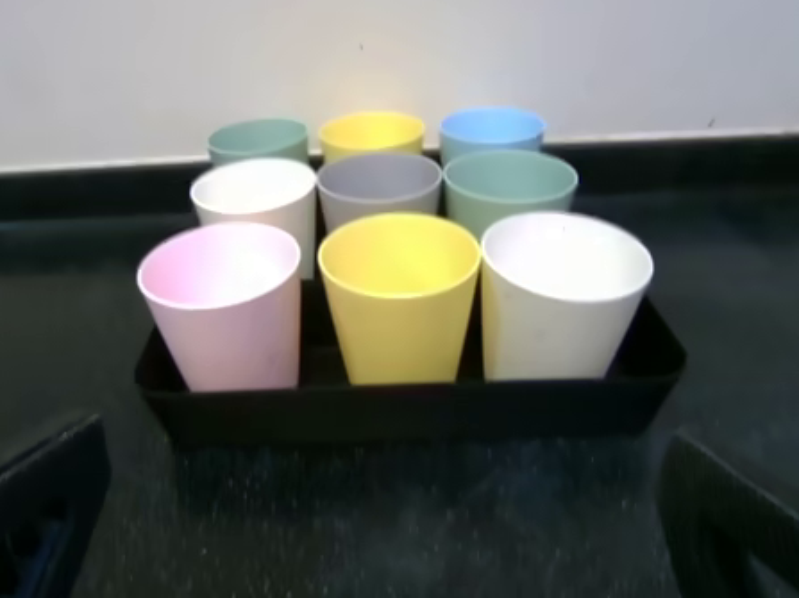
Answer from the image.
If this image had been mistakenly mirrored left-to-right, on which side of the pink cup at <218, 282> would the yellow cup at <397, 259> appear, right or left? Left.
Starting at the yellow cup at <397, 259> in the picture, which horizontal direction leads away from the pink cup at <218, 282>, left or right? Right.
